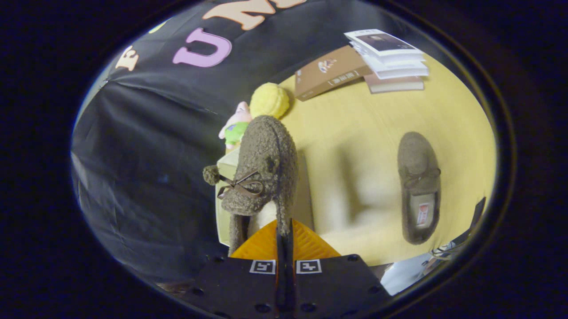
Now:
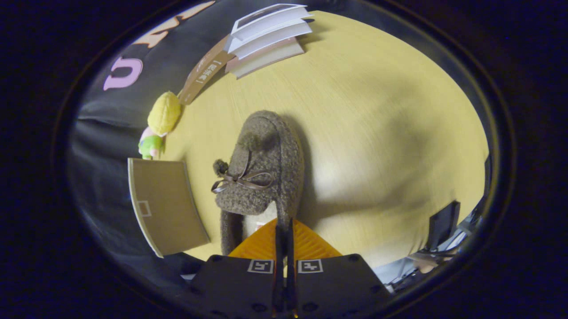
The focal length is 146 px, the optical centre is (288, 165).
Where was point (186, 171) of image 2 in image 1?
[306, 164]
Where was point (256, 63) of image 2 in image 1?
[393, 86]
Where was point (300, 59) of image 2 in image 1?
[422, 94]
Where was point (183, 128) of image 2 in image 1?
[297, 120]
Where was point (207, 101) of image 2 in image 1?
[337, 104]
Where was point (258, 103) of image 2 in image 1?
[401, 121]
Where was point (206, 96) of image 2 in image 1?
[334, 99]
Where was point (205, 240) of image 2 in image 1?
hidden
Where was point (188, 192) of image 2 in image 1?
[307, 186]
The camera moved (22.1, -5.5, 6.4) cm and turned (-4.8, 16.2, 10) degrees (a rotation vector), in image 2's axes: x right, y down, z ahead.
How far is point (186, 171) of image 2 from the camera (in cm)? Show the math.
Same point in image 1: (306, 164)
Lens distortion: too large to triangulate
Estimated depth ≈ 34.1 cm
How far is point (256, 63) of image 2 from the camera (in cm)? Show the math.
Same point in image 1: (393, 86)
Lens distortion: too large to triangulate
Estimated depth ≈ 22.9 cm
